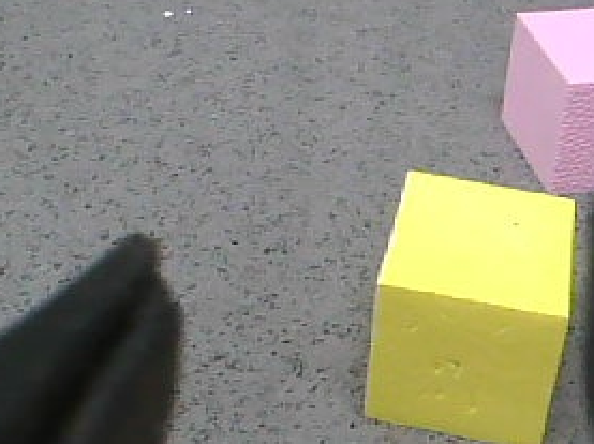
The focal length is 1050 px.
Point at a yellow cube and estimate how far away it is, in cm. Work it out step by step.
Location: (474, 282)
Endpoints: (450, 431), (494, 186)
Apparent span = √((494 - 450)² + (431 - 186)²) = 249 px
True span ≈ 8.3 cm
Distance = focal length · true span / apparent span = 1050 · 8.3 / 249 = 35.0 cm
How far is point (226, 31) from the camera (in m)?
0.572
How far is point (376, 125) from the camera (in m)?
0.506
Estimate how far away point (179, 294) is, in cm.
40.0
